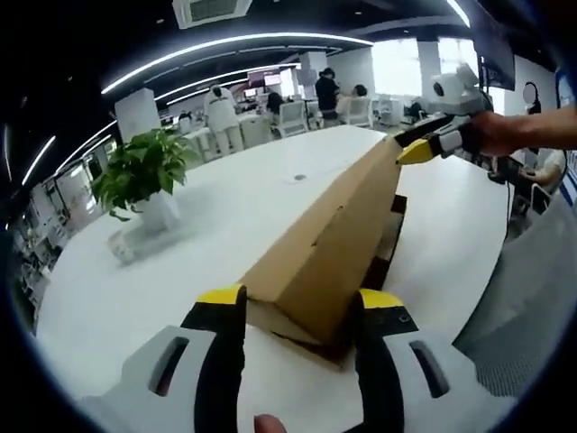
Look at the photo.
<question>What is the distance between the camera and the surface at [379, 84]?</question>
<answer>438.5 cm</answer>
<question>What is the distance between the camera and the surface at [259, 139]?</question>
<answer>307.4 cm</answer>
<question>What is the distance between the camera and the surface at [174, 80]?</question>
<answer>394.8 cm</answer>
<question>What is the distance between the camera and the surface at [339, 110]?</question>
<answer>288.0 cm</answer>
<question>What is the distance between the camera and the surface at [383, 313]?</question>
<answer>7.6 cm</answer>
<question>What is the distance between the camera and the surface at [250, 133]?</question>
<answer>296.0 cm</answer>
